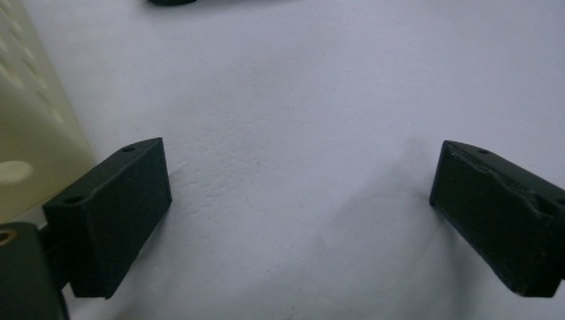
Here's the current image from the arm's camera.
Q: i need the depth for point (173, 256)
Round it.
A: Approximately 9 centimetres.
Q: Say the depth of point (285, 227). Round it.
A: Approximately 10 centimetres.
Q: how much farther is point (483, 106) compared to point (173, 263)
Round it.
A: Approximately 3 centimetres.
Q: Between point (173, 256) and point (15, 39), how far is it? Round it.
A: Approximately 9 centimetres.
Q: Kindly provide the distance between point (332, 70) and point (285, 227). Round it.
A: Approximately 7 centimetres.
